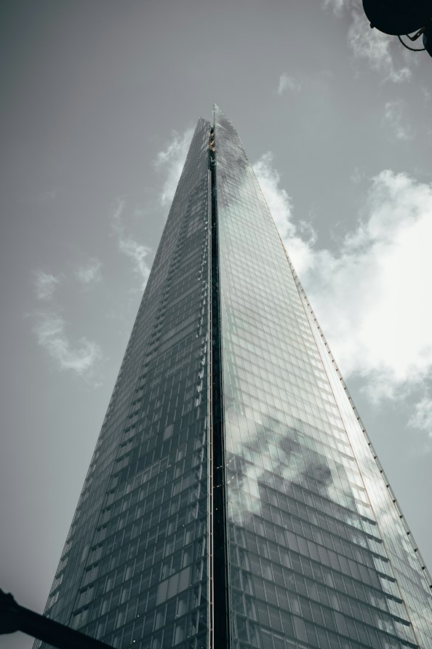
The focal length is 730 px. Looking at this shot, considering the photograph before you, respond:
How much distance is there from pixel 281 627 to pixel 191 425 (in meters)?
26.6

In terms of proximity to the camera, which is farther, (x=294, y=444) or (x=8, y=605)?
(x=294, y=444)

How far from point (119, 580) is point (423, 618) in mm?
29547

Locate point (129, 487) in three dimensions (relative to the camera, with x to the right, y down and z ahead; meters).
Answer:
(-9.55, 17.95, 78.57)

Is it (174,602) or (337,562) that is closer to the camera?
(174,602)

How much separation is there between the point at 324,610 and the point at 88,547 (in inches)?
1082

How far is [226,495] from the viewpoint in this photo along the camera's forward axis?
6493 cm

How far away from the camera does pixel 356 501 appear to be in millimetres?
77397

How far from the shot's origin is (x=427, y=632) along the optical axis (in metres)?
67.9

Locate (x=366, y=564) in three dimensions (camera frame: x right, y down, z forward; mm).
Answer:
(14336, 22921, 68928)

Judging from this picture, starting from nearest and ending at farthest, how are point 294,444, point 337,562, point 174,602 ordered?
point 174,602 < point 337,562 < point 294,444

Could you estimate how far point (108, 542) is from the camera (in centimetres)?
7265

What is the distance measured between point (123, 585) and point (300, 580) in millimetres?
15794

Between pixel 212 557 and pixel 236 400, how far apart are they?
78.4 feet

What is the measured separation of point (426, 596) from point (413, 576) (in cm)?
241

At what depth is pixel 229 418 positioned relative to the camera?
75988 mm

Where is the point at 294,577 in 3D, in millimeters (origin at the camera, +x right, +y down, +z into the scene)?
(6652, 21440, 60788)

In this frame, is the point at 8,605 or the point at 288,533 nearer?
the point at 8,605

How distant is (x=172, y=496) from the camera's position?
227 feet

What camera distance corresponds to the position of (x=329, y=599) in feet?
201

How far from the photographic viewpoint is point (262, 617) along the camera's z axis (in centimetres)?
5445

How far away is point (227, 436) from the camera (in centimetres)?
7313

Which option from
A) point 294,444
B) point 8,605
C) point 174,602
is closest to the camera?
point 8,605
